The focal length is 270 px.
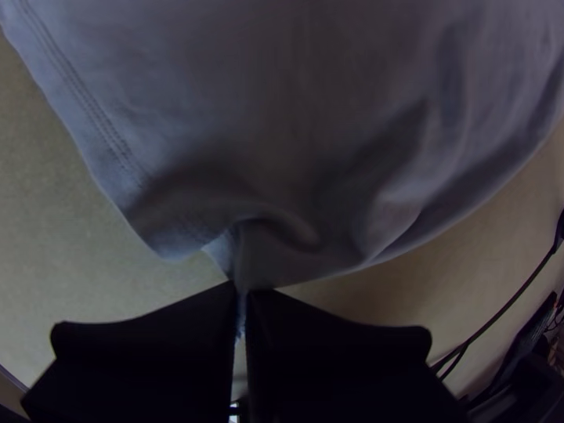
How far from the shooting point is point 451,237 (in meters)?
0.138

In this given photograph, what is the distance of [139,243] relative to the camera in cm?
10.9

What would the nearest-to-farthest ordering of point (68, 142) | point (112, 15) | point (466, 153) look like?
point (112, 15) < point (68, 142) < point (466, 153)

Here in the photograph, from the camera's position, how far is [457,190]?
4.65 inches

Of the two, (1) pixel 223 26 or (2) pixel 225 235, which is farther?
(2) pixel 225 235

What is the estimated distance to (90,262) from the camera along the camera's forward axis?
10.7 cm

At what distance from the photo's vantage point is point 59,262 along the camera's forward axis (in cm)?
10.4

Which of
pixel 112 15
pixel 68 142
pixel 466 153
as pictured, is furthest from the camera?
pixel 466 153

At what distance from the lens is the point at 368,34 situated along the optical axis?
83 millimetres

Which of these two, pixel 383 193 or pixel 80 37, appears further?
pixel 383 193

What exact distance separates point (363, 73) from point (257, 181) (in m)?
0.059

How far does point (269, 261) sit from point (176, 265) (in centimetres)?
4.5

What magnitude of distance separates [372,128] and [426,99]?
0.102 ft

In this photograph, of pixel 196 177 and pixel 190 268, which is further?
pixel 190 268

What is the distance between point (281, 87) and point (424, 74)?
63 mm

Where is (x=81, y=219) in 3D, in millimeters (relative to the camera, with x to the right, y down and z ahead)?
(-91, 4, 99)

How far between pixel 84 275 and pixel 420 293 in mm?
195

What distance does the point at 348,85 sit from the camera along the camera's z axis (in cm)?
9.2

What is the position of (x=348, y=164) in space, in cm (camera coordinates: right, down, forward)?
(2.7, -1.9, 10.6)

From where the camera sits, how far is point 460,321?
0.180m

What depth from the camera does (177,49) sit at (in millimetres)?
73

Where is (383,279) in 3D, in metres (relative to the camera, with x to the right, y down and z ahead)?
(0.057, 0.036, 0.139)

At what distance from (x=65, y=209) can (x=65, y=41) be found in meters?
0.076
